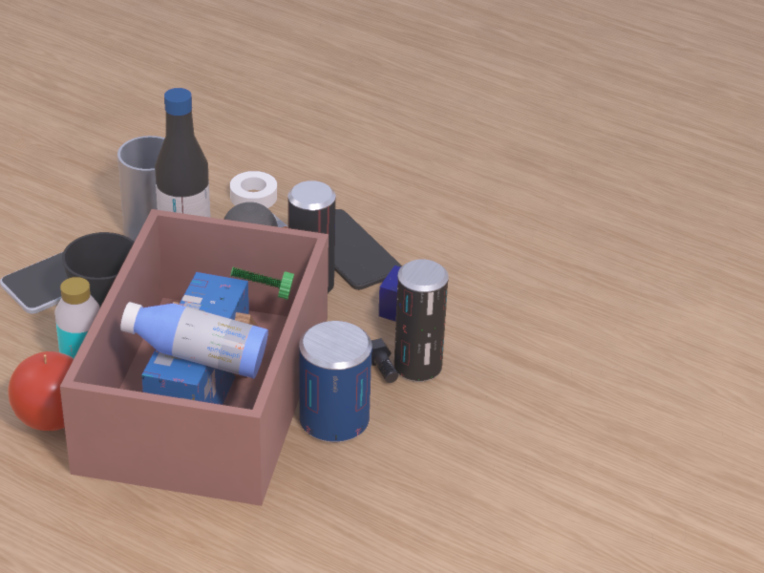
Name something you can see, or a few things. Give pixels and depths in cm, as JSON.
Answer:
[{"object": "can", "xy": [420, 320], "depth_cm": 181.2}, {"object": "phone", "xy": [359, 254], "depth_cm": 203.2}]

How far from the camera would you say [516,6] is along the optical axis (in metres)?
2.521

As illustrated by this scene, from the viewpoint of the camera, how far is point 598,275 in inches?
79.81

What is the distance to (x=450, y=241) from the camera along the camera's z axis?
207.1 centimetres

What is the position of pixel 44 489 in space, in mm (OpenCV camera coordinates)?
(-339, 204, 1729)

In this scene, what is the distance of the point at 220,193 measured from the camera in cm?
213.4

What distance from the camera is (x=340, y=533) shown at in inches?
66.69

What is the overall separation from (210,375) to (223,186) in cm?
44.3

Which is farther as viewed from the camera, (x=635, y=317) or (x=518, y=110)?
(x=518, y=110)

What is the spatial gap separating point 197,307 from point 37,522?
0.280m

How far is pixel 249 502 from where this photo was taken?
172.0 cm

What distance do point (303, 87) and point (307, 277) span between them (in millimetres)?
578

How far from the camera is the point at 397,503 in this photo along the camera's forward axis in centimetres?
172.8

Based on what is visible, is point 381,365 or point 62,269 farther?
point 62,269

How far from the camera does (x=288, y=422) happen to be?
1.803 meters

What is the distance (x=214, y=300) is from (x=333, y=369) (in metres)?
0.173

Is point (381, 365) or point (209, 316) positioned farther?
point (381, 365)

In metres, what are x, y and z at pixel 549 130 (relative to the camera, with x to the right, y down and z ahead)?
(0.221, -0.206, 2.266)
